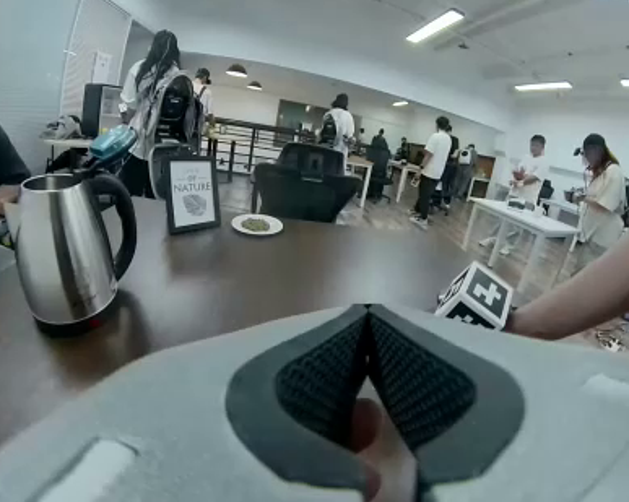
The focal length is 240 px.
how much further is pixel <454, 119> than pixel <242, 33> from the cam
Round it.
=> 1.0 m.
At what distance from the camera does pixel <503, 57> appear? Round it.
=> 2.6 m.
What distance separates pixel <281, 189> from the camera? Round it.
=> 1.2 m.
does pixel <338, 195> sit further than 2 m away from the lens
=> No.
